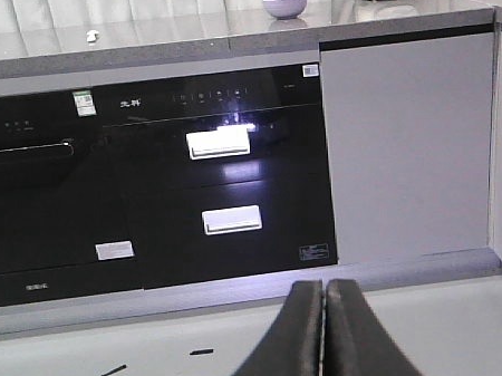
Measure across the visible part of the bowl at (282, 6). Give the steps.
Actual size: about 11.7 cm
Opposite edges: (263, 6), (305, 6)
Size in pixels = 305 - 263 = 42 px
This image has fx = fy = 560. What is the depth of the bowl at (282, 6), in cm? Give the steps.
Distance = focal length * actual size / size in pixels = 560 * 11.7 / 42 = 156.0 cm
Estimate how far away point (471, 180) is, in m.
1.611
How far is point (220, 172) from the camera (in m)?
1.545
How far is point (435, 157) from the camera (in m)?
1.575
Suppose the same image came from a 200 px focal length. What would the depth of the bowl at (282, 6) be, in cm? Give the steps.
Distance = focal length * actual size / size in pixels = 200 * 11.7 / 42 = 55.7 cm
